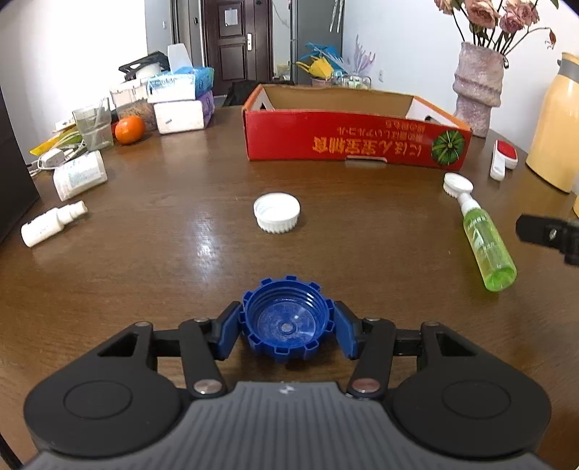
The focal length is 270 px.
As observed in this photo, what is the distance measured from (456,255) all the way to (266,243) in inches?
6.79

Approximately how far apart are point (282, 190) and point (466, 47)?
1.986 feet

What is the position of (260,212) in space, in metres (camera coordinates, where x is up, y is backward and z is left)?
(0.025, -0.236, 0.024)

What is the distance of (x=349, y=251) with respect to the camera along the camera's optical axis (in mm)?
221

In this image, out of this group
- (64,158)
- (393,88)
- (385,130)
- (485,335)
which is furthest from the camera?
(393,88)

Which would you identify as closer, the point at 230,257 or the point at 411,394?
the point at 411,394

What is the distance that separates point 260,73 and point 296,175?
15.075ft

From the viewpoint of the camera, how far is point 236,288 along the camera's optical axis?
19.1cm

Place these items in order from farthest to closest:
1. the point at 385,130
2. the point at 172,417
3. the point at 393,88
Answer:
the point at 393,88 → the point at 385,130 → the point at 172,417

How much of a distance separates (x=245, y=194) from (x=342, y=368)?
0.673 feet

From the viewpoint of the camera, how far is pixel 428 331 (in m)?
0.085

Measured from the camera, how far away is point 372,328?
9.9 cm

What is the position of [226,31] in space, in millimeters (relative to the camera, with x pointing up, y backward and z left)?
(3455, -3378, 1018)

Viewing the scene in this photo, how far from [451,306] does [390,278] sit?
0.177ft

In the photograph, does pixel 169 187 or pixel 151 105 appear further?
pixel 151 105

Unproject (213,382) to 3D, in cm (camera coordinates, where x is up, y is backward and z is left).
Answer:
(-3.6, -6.1, 1.9)

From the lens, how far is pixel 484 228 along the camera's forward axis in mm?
200

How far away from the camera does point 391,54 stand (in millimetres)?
1377

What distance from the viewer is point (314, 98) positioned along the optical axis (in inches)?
19.19

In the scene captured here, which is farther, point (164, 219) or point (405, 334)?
point (164, 219)

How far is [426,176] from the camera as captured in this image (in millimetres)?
325

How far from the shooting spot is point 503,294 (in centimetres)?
17.7

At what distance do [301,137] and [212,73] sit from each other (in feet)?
1.125
